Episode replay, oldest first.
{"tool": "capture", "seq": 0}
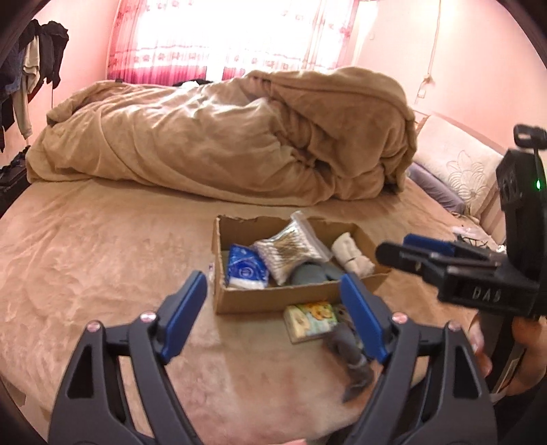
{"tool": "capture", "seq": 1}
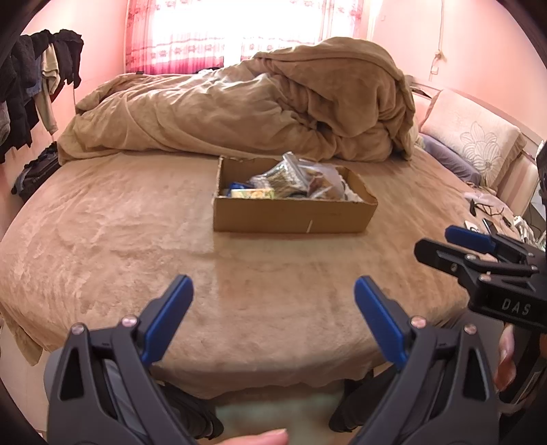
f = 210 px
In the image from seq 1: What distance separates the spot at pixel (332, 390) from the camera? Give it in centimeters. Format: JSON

{"result_cm": 49.8}

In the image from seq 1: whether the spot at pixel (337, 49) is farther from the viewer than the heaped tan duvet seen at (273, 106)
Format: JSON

{"result": false}

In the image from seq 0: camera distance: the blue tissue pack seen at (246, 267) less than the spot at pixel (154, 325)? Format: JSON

{"result": false}

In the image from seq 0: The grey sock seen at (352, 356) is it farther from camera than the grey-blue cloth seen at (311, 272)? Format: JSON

{"result": false}

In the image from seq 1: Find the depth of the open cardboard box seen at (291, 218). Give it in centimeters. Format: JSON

{"result_cm": 30.2}

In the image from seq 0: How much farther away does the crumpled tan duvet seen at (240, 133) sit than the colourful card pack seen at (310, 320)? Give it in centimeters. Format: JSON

{"result_cm": 15.4}

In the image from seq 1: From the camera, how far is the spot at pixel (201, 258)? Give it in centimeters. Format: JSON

{"result_cm": 26.9}

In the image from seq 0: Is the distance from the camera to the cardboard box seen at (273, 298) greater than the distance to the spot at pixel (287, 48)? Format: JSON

{"result": false}

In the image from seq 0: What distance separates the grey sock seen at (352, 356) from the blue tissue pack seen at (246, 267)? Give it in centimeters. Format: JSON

{"result_cm": 18.5}

